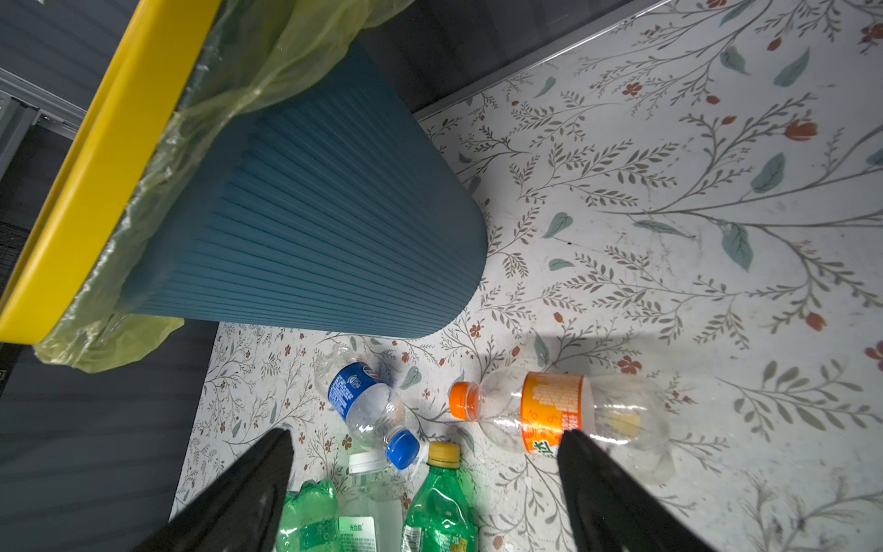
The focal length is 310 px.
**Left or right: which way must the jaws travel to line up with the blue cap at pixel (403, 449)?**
left

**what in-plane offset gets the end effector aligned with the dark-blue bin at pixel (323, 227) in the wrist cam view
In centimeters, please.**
left by 5.5 cm, then up by 2.9 cm

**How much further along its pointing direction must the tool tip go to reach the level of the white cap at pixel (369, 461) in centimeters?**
14.3 cm

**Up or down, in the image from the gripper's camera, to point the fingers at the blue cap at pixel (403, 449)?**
down

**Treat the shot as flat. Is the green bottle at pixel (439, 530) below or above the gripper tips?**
below

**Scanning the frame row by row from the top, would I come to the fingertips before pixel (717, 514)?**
yes

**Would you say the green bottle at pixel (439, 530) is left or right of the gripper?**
right

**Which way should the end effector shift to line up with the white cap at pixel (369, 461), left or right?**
left

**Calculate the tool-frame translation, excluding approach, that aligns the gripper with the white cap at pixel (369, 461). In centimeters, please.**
left by 5.6 cm, then down by 22.4 cm

